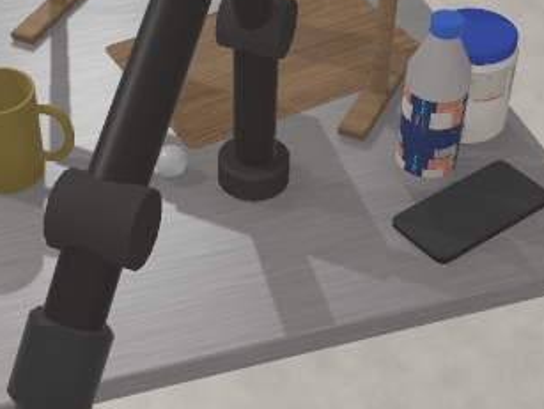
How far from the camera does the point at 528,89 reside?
275.3 cm

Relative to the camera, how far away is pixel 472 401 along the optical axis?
2074 millimetres

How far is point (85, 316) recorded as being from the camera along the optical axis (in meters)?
0.74

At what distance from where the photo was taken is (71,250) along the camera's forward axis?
731 mm

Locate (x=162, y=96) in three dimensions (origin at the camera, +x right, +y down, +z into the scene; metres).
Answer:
(-0.072, -0.071, 0.767)

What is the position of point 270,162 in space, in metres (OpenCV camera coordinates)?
(-0.002, -0.041, 1.140)

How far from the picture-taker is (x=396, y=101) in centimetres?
127.4

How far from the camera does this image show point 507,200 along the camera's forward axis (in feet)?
3.77

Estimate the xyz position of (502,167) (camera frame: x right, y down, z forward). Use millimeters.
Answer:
(229, -37, 1185)

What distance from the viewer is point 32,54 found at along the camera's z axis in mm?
1326

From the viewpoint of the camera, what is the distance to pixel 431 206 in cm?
113.9

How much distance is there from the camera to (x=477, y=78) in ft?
3.81
